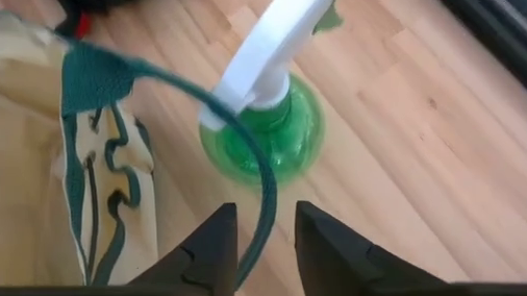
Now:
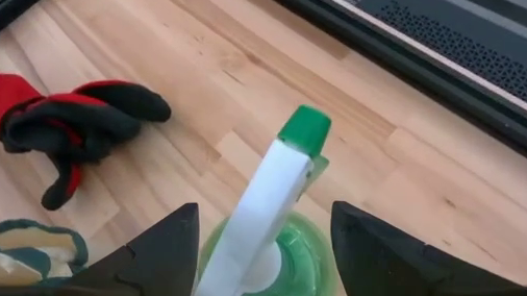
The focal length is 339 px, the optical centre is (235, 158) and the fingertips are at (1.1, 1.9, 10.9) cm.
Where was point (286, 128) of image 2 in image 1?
out of view
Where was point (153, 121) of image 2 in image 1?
out of view
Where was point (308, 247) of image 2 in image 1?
[306, 112]
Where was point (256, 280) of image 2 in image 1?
[264, 96]
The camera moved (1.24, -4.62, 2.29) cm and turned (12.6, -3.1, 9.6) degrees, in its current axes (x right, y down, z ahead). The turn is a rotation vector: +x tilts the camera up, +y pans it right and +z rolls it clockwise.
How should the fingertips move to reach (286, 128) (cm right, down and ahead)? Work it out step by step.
In image 1: out of view, so can't triangulate
Estimated depth ≈ 11.4 cm
Right of the camera = (x - centre x) * depth / focal length = (286 - 235) * 11.4 / 339 = 1.7 cm
Down from the camera = (y - centre y) * depth / focal length = (128 - 158) * 11.4 / 339 = -1.0 cm
Offset = (right, down, depth) - fingertips = (1.7, -1.0, 11.4) - (1.1, 1.9, 10.9) = (0.6, -2.9, 0.5) cm
Between the fingers? no
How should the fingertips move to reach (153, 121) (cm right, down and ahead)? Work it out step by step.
In image 1: out of view, so can't triangulate
Estimated depth ≈ 29.9 cm
Right of the camera = (x - centre x) * depth / focal length = (153 - 235) * 29.9 / 339 = -7.2 cm
Down from the camera = (y - centre y) * depth / focal length = (121 - 158) * 29.9 / 339 = -3.3 cm
Offset = (right, down, depth) - fingertips = (-7.2, -3.3, 29.9) - (1.1, 1.9, 10.9) = (-8.3, -5.2, 19.0) cm
Between the fingers? no
